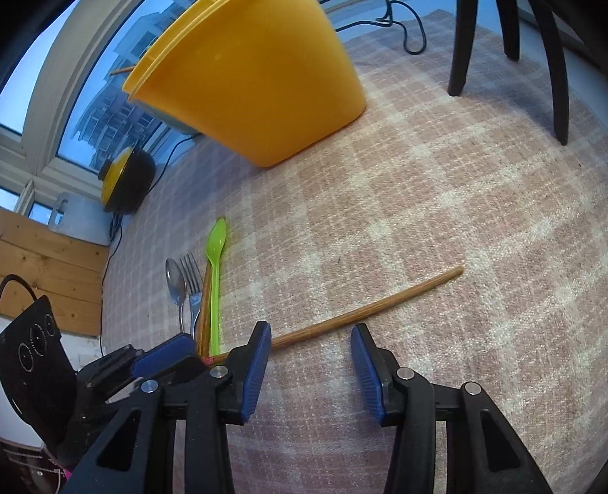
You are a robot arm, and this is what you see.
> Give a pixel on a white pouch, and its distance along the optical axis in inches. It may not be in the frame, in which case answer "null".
null
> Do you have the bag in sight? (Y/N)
N
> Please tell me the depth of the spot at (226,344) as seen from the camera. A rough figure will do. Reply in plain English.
About 7 inches from the camera.
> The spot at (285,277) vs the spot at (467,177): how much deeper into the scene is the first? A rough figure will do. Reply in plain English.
About 2 inches further away.
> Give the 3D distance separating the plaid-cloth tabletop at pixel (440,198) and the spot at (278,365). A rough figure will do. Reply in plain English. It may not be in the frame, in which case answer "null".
They're about 6 inches apart.
